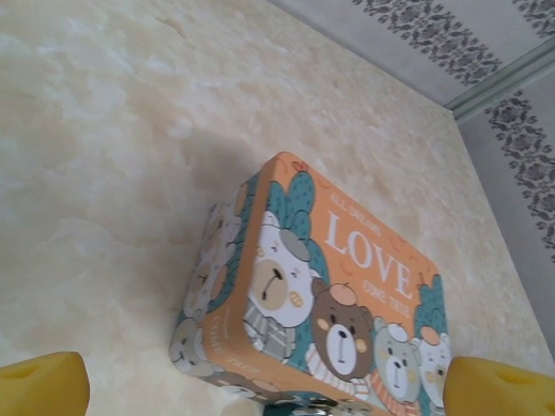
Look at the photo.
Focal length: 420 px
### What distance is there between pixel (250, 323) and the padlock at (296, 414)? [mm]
88 mm

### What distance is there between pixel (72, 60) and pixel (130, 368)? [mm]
198 mm

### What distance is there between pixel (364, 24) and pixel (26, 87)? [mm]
500 mm

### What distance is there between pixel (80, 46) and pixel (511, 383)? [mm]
304 mm

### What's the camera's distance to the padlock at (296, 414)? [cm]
23.8 cm

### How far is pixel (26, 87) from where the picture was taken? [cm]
24.1 cm

